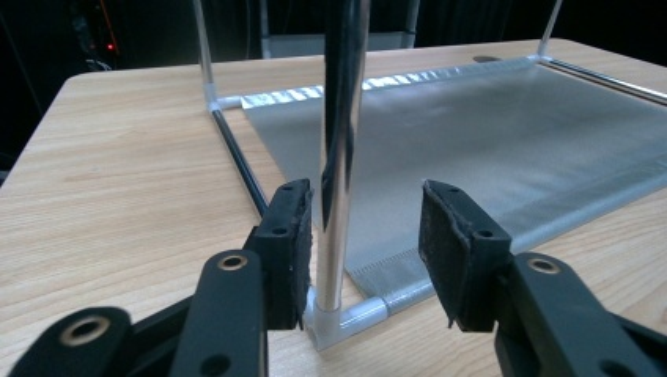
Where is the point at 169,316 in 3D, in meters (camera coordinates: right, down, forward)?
(-0.031, 0.024, 0.064)

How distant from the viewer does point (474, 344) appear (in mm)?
153

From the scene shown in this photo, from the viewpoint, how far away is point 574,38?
1311 mm

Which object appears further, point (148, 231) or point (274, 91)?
point (274, 91)

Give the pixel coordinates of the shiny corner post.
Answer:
(339,157)

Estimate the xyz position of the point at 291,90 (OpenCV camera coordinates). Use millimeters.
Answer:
(-47, -111, 381)

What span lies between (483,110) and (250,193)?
0.27 meters

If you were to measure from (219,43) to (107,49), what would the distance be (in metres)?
0.48

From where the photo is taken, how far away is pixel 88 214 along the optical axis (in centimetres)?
21.1

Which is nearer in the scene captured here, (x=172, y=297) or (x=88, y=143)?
(x=172, y=297)

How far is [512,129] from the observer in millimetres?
327

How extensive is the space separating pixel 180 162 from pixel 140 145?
47 mm

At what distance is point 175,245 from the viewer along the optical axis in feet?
0.63

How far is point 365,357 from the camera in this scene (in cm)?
14.7

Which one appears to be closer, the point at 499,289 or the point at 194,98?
the point at 499,289

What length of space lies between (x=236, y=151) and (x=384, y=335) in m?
0.18

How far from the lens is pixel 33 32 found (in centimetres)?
98.1

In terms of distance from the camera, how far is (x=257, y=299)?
60mm
